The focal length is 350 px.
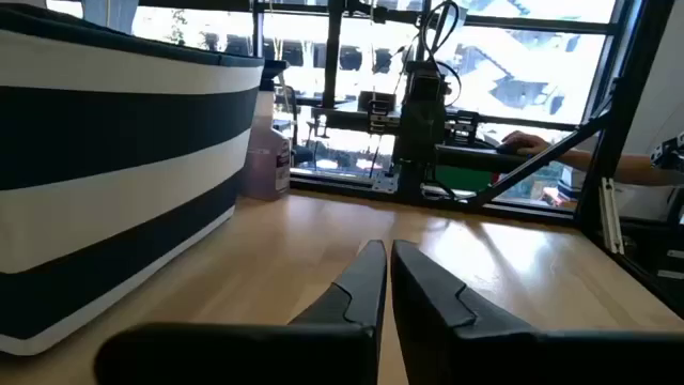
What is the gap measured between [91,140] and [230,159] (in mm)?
217

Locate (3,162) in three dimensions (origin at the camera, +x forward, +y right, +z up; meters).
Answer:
(0.203, -0.202, 0.020)

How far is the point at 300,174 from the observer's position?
86.4cm

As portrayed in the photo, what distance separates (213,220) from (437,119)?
1.245 ft

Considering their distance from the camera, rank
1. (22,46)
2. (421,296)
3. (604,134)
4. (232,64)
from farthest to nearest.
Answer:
1. (604,134)
2. (232,64)
3. (22,46)
4. (421,296)

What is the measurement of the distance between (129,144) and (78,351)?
0.19m

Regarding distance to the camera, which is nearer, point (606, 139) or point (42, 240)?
point (42, 240)

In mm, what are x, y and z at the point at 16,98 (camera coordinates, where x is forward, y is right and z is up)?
(197, -189, 56)

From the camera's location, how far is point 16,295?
24.3cm

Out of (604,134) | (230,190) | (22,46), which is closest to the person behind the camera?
(22,46)

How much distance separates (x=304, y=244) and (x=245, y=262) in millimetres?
102

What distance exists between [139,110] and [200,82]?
0.242 ft

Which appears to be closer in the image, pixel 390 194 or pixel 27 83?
pixel 27 83

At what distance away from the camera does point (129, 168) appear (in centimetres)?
29.3

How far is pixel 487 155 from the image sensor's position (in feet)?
3.70

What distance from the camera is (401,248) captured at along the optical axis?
0.10m

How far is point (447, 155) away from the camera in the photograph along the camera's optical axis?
1.19 metres

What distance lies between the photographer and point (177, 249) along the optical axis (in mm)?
417

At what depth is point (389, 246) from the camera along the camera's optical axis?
533 mm

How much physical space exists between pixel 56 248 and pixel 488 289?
18.43 inches

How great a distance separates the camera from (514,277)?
0.50 meters

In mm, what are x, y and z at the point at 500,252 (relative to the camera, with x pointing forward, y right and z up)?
(579, 261, -95)
